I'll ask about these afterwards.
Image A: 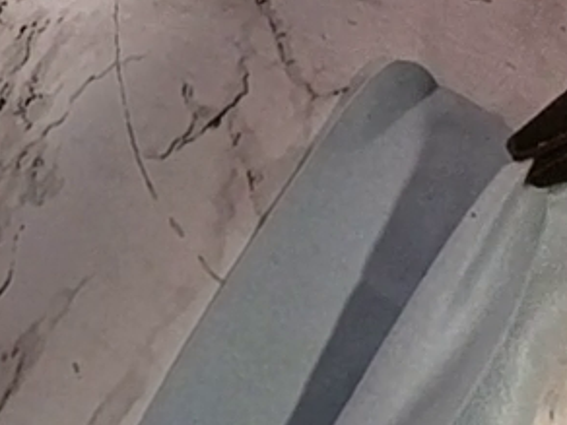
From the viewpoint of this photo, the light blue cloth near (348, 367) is 12.4 centimeters away.
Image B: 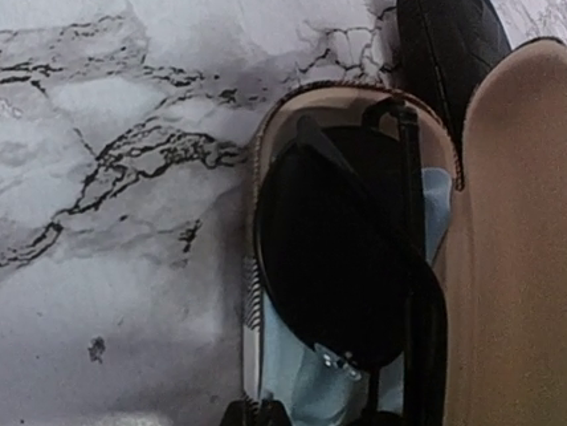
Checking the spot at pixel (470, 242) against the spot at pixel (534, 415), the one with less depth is the spot at pixel (534, 415).
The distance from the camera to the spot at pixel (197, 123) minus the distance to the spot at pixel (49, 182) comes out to 2.3 centimeters.
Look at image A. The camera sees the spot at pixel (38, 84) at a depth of 14.3 centimeters.
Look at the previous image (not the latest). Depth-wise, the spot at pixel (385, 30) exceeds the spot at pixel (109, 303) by 3.3 centimeters.
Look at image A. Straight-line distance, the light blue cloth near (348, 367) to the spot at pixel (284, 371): 1.3 centimeters.
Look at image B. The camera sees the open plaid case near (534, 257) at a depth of 8.5 centimeters.
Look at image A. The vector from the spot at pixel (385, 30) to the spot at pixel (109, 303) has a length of 9.3 centimeters.
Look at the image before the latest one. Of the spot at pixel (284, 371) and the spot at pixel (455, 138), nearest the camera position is the spot at pixel (284, 371).
